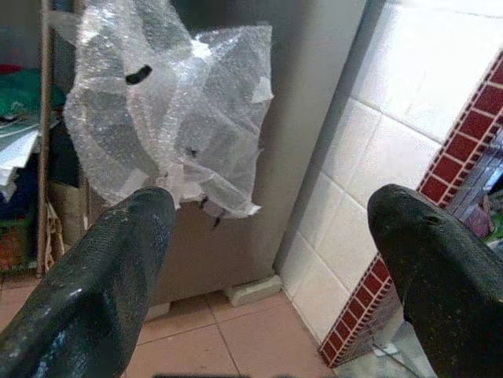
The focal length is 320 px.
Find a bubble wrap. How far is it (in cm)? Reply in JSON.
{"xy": [173, 117], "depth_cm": 52.7}
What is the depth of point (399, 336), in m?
1.086
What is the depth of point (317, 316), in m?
0.978
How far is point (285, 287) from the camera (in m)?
1.106
